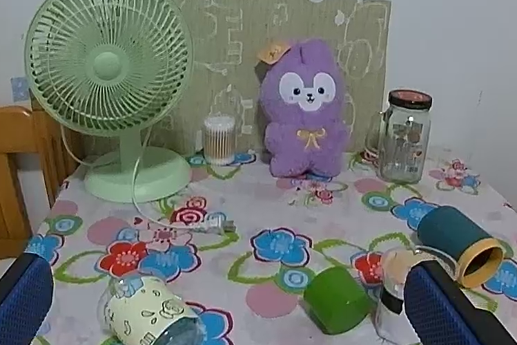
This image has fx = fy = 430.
Input: If the arm must approach the green cup at (x=335, y=301) from the side without crossing over the green desk fan at (x=114, y=84) in the image, should it come from the right or left?
Output: right
Input: If a laser dot intended for the green cup at (x=335, y=301) fell on the pale yellow patterned cup at (x=152, y=327), would the dot be off to the right or left of where it should be?
Output: left
Input: If you ran a tape measure from the lens to each object, which of the green desk fan at (x=114, y=84) or the pale yellow patterned cup at (x=152, y=327) would give the larger reading?
Output: the green desk fan
Input: If y coordinates were measured upward from the bottom edge of the photo, which of the green desk fan at (x=114, y=84) or the cotton-swab jar at (x=220, y=140) would have the larger y?
Output: the green desk fan
Input: Suppose the purple plush toy at (x=304, y=115) got nudged directly toward the cotton-swab jar at (x=220, y=140). Would it move to the right or left in the image?
Output: left
Input: Tap the purple plush toy at (x=304, y=115) on its side nearest the cotton-swab jar at (x=220, y=140). Does it scoot right or left as the camera sees it?
Output: right
